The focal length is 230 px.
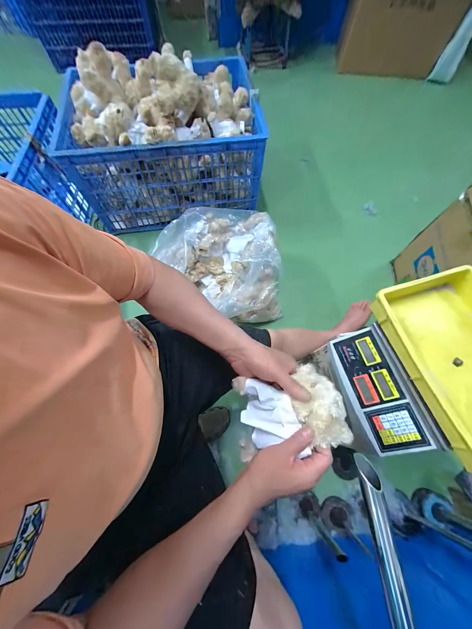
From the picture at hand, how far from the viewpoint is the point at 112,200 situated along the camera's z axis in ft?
3.507

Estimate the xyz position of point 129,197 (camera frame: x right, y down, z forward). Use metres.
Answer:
(-0.494, -0.542, 1.057)

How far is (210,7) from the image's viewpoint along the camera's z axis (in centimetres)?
157.2

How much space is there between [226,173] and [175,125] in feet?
0.871

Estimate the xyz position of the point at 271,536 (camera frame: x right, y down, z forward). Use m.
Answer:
(0.108, 0.688, 0.710)

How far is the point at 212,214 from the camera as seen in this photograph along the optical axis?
926 millimetres

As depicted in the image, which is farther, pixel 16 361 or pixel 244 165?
pixel 244 165

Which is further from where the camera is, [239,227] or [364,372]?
[239,227]

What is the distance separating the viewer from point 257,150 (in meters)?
0.945

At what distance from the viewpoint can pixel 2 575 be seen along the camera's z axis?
165 millimetres

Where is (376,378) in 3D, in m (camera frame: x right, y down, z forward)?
(0.315, 0.144, 0.516)

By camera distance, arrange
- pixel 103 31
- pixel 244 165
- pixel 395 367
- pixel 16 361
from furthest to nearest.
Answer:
1. pixel 103 31
2. pixel 244 165
3. pixel 395 367
4. pixel 16 361

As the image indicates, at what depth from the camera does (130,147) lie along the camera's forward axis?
0.864 meters

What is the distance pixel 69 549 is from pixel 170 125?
1160 millimetres

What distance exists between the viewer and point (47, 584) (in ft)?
0.650

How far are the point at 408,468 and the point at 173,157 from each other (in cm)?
149.5

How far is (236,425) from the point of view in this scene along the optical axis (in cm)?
86.8

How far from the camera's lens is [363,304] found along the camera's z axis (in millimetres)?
889

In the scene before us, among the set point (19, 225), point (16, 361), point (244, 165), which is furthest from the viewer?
point (244, 165)

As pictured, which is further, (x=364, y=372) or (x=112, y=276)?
(x=364, y=372)

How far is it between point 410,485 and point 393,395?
62.3 centimetres

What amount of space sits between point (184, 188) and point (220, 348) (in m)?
0.946

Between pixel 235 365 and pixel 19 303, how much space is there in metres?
0.284
